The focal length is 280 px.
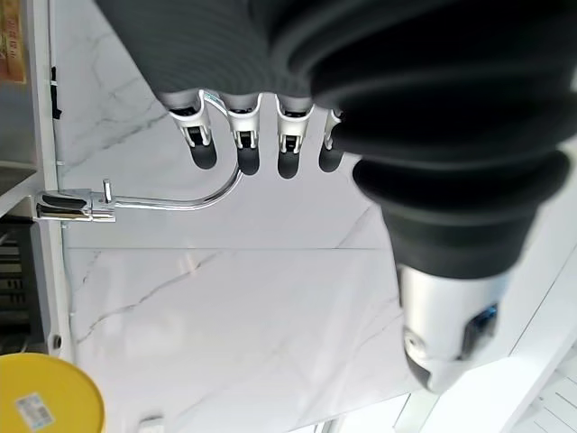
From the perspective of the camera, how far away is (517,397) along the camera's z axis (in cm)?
165.6

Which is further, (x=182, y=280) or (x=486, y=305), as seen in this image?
(x=182, y=280)

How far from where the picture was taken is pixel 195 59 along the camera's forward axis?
0.071 metres

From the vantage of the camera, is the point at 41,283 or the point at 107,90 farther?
the point at 107,90

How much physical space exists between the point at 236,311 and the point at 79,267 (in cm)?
38.3

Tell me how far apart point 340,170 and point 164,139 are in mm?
425

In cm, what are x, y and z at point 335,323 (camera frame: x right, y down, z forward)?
(15.0, 32.1, 97.7)

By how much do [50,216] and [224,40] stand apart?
1.582 feet

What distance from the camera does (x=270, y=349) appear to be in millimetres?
900

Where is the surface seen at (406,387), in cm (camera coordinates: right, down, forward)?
(56.4, 77.5, 138.8)

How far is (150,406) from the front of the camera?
793 millimetres

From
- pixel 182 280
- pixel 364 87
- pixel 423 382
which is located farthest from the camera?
pixel 182 280

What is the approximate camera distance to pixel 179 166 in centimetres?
58.0

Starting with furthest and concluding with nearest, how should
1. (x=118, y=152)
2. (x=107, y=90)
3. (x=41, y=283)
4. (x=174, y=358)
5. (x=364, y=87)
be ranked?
1. (x=174, y=358)
2. (x=118, y=152)
3. (x=107, y=90)
4. (x=41, y=283)
5. (x=364, y=87)

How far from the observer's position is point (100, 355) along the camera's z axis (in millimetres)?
668

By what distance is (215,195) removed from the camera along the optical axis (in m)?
0.553

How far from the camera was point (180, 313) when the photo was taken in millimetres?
715

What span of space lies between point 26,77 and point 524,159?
53.1 cm

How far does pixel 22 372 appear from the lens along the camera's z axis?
357mm

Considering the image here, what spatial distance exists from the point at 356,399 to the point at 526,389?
1190 millimetres

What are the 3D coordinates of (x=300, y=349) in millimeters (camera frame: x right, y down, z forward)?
(26, 405, 959)

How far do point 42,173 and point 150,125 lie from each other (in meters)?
0.190

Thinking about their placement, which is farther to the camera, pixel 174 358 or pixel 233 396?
pixel 233 396
